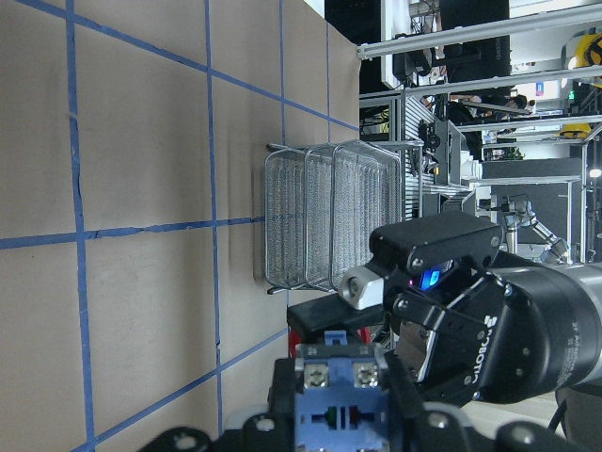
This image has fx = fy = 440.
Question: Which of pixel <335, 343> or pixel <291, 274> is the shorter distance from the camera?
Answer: Pixel <335, 343> and pixel <291, 274> differ in depth, and the closer of them is pixel <335, 343>.

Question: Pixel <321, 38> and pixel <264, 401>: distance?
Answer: Measured in 3D, the distance from pixel <321, 38> to pixel <264, 401> is 0.83 m.

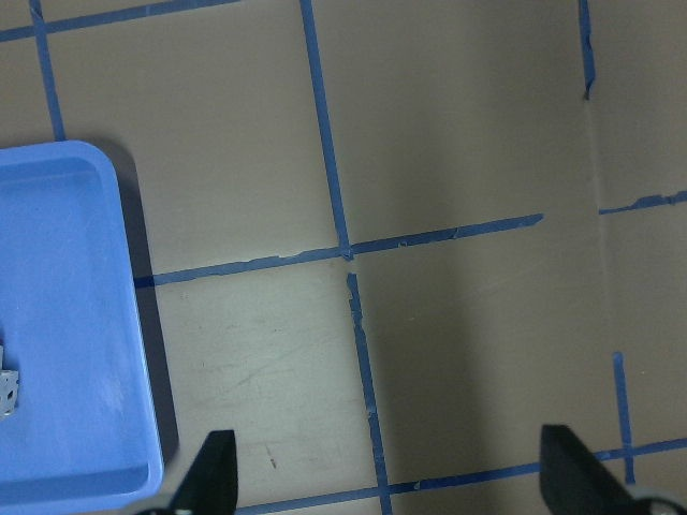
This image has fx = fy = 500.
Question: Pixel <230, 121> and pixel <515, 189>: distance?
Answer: Measured in 3D, the distance from pixel <230, 121> to pixel <515, 189> is 0.27 m.

